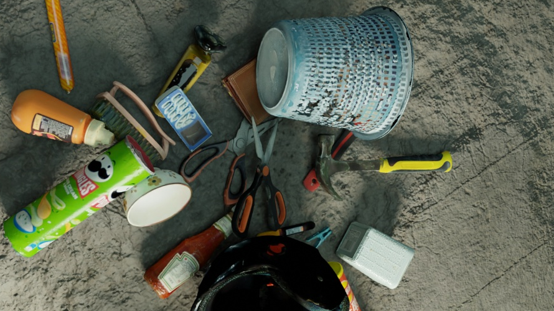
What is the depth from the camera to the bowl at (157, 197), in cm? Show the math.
Opposite edges: (127, 221), (183, 178)
Actual size across the line of sight ≈ 11.5 cm
Size in pixels = sqrt((183 - 127)^2 + (221 - 178)^2) = 71 px
Focal length ≈ 570 px
Distance from the camera = focal length * actual size / size in pixels = 570 * 11.5 / 71 = 92.3 cm
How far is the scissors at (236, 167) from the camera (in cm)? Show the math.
Opposite edges: (180, 174), (280, 119)
Actual size across the line of sight ≈ 20.3 cm
Size in pixels = sqrt((280 - 180)^2 + (174 - 119)^2) = 114 px
Distance from the camera = focal length * actual size / size in pixels = 570 * 20.3 / 114 = 101.5 cm
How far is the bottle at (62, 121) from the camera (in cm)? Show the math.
Opposite edges: (16, 97), (111, 144)
Actual size across the line of sight ≈ 15.9 cm
Size in pixels = sqrt((111 - 16)^2 + (144 - 97)^2) = 106 px
Distance from the camera = focal length * actual size / size in pixels = 570 * 15.9 / 106 = 85.5 cm
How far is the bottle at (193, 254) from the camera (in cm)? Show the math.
Opposite edges: (148, 283), (232, 213)
Actual size across the line of sight ≈ 19.0 cm
Size in pixels = sqrt((232 - 148)^2 + (283 - 213)^2) = 109 px
Distance from the camera = focal length * actual size / size in pixels = 570 * 19.0 / 109 = 99.4 cm
